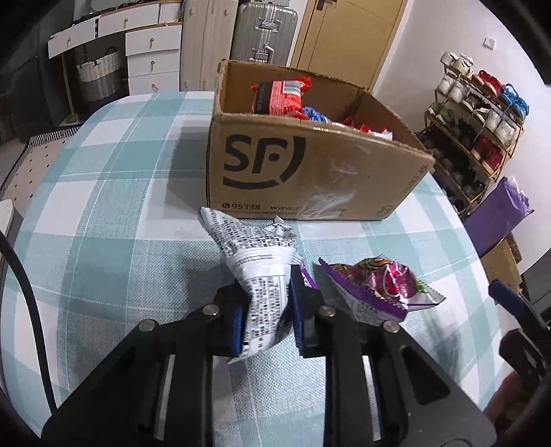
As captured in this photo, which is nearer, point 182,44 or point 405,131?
point 405,131

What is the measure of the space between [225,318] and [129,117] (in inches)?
15.14

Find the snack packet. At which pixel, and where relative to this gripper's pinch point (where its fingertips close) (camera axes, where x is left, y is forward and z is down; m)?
(263,275), offset (0.002, -0.038, -0.008)

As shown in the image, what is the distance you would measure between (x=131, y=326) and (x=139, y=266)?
0.05 meters

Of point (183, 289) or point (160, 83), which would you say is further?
point (160, 83)

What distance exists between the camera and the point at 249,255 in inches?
3.89

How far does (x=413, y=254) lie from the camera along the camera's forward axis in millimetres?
225

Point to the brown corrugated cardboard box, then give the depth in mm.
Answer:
(310, 165), 152 mm

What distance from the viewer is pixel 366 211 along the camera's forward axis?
219 mm

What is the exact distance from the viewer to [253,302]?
0.09 meters

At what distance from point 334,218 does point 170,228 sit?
16.7 cm

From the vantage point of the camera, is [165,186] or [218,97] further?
[165,186]

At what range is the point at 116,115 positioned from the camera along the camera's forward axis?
288 millimetres

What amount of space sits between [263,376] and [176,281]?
0.332 ft

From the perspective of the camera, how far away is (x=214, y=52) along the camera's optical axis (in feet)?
3.22

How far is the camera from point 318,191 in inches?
7.03

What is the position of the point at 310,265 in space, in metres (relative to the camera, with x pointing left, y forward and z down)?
(-0.038, 0.192, 0.046)

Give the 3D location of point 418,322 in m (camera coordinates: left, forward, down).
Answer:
(-0.163, 0.167, 0.117)

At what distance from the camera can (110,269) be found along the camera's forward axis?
0.14 meters
